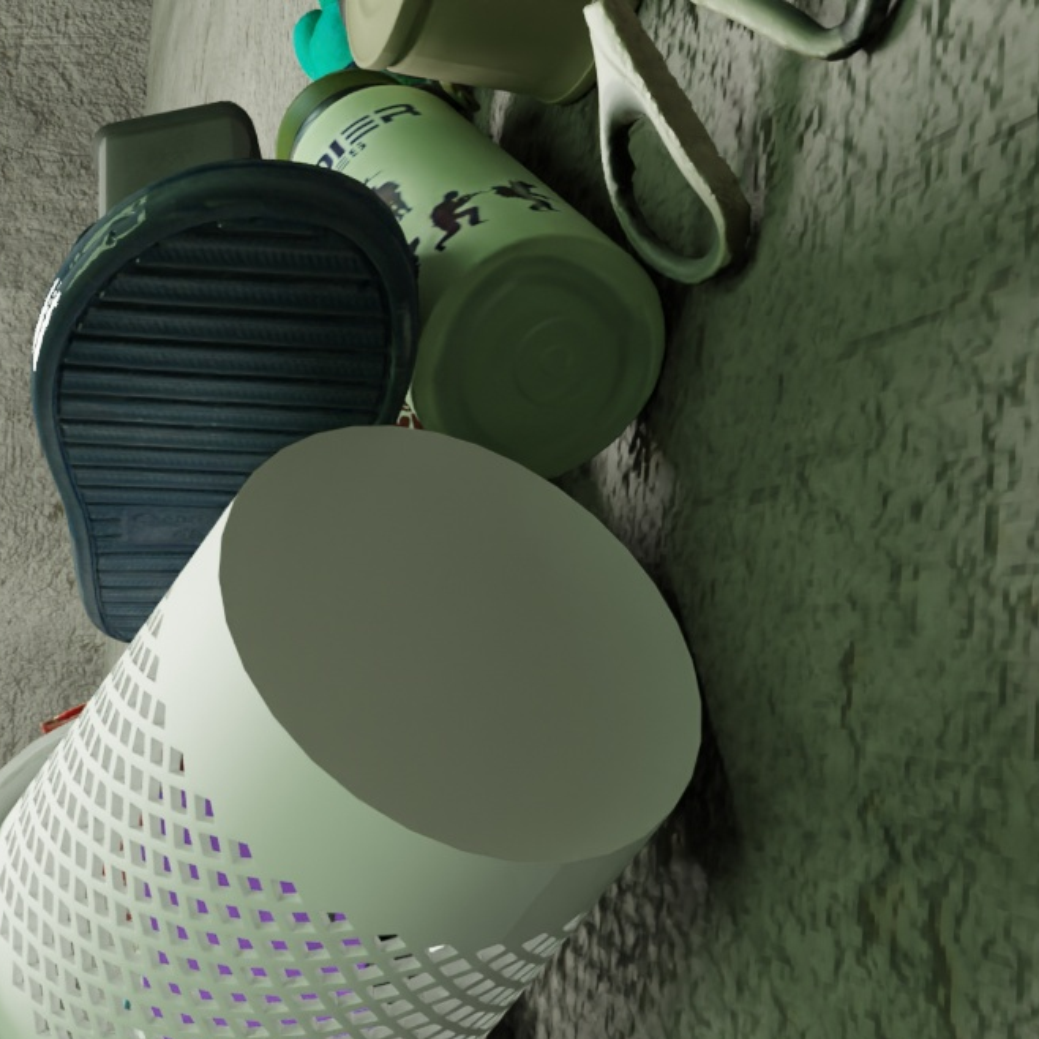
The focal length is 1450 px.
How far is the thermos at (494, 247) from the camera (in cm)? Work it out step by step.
Edges: (279, 128), (629, 426)
Real size parallel to the image plane ≈ 15.8 cm
Size in the image = √((629 − 279)² + (426 − 128)²) = 460 px
Depth = focal length × real size / size in the image = 1450 × 15.8 / 460 = 49.8 cm
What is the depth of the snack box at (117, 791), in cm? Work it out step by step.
Edges: (128, 679), (126, 924)
Real size parallel to the image plane ≈ 14.3 cm
Size in the image = √((128 − 126)² + (924 − 679)²) = 245 px
Depth = focal length × real size / size in the image = 1450 × 14.3 / 245 = 84.6 cm
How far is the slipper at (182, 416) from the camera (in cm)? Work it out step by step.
Edges: (130, 196), (127, 642)
Real size parallel to the image plane ≈ 14.1 cm
Size in the image = √((130 − 127)² + (642 − 196)²) = 446 px
Depth = focal length × real size / size in the image = 1450 × 14.1 / 446 = 45.8 cm
